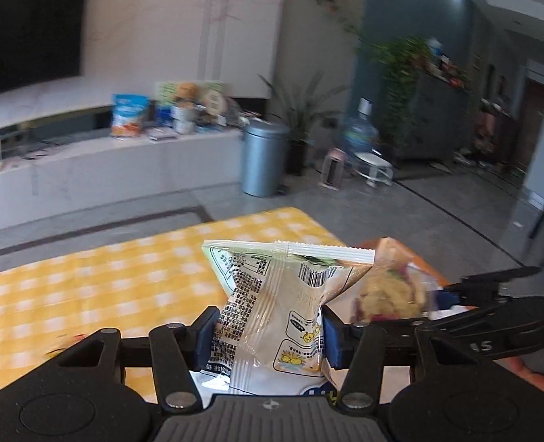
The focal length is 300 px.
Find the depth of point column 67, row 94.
121.7 cm
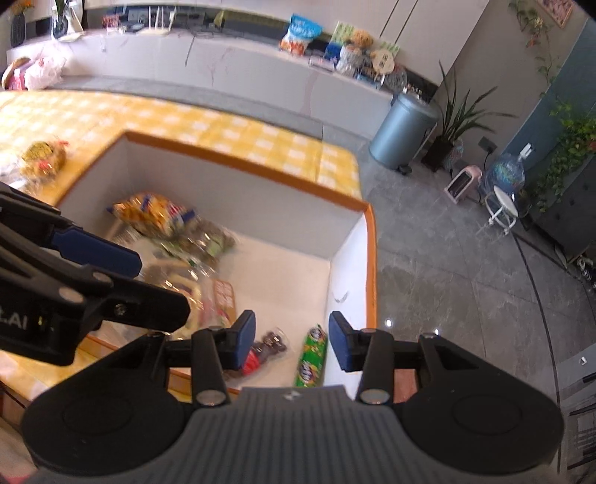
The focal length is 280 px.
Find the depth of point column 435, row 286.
100.6 cm
